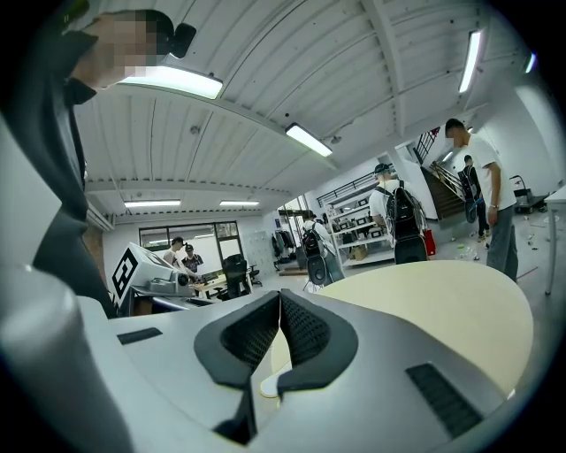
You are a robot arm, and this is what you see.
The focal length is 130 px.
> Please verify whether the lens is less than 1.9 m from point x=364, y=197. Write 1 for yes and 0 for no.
0
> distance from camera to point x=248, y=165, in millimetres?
roughly 2886 mm
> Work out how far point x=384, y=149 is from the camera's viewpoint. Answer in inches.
roughly 108.9 in
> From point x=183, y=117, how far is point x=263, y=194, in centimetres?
roughly 317.8 cm
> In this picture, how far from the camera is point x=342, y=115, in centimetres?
roughly 190.0 cm
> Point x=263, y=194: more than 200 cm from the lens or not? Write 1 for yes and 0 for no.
1
